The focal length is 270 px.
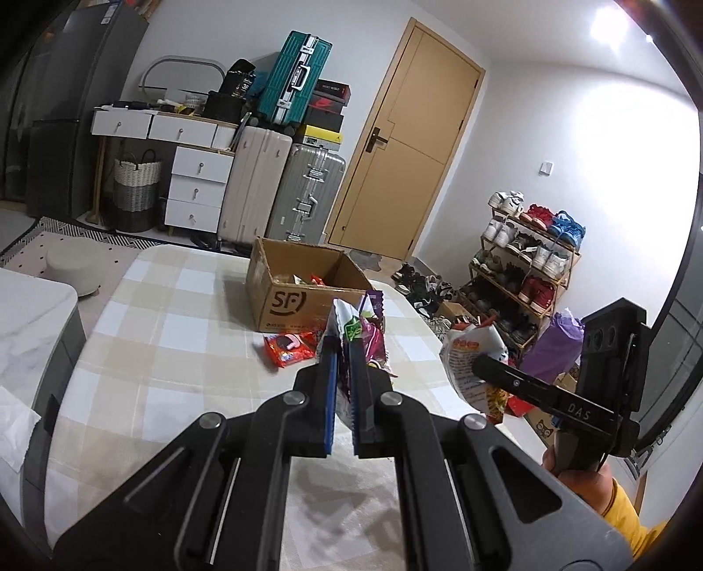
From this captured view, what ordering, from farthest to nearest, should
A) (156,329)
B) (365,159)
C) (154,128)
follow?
(365,159)
(154,128)
(156,329)

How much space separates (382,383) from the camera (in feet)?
0.324

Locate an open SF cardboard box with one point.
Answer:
(303, 286)

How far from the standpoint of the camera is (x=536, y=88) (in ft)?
5.865

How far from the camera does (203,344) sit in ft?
1.380

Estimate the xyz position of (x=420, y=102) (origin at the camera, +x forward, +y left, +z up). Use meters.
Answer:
(2.333, -0.785, 1.846)

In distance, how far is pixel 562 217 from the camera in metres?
1.594

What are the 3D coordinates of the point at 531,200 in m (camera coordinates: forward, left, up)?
(2.019, -1.744, 0.728)

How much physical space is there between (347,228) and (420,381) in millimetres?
2488

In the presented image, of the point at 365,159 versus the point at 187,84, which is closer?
the point at 187,84

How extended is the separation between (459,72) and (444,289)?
8.294ft

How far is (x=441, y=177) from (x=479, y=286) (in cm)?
142.7

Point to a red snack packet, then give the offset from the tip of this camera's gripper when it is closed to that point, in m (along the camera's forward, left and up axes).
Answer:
(288, 347), offset (0.326, 0.099, -0.086)

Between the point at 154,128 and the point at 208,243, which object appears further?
the point at 208,243

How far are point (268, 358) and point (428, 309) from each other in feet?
6.789

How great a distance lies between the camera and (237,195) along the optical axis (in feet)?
5.855

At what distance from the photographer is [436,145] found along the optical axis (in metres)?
2.685

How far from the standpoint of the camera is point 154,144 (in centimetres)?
147.3

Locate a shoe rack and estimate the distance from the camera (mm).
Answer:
(523, 264), 1940 mm

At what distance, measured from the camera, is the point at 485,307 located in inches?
83.94
